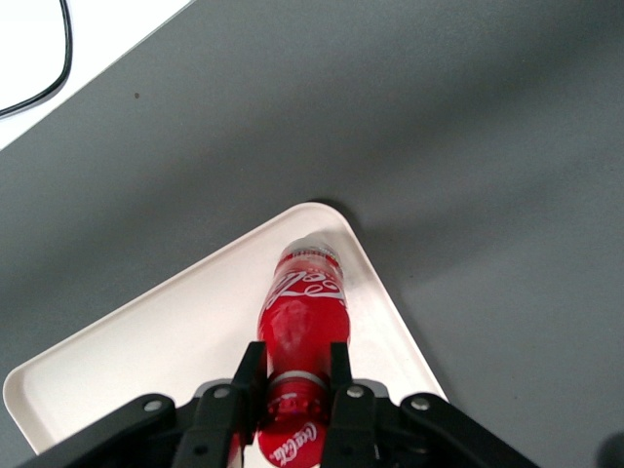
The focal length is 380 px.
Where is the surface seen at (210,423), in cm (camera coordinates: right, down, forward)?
(-2.7, 4.8, 9.5)

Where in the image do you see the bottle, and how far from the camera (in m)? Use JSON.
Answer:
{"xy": [302, 312], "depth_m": 0.184}

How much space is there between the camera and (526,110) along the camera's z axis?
0.280 meters

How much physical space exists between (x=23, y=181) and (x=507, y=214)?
409mm

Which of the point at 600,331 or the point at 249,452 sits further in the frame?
the point at 249,452

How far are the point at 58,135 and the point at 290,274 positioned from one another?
249 mm

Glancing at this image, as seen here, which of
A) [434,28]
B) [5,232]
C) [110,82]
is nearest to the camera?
[434,28]

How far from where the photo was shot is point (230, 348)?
1.079 feet

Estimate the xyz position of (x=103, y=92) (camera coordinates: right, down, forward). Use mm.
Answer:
(-176, -118, 308)

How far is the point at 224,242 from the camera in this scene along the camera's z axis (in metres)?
0.317

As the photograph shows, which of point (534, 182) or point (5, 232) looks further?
point (5, 232)

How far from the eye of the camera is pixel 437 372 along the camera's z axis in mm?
315

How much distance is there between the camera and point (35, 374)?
354 mm

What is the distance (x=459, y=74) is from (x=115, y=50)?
11.00 inches

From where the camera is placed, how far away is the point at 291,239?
0.311 meters

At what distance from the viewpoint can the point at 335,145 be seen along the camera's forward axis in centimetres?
29.7

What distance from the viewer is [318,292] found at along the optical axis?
0.657 feet

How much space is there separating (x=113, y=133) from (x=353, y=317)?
253 millimetres

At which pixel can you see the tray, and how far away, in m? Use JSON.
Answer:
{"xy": [146, 351], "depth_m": 0.338}
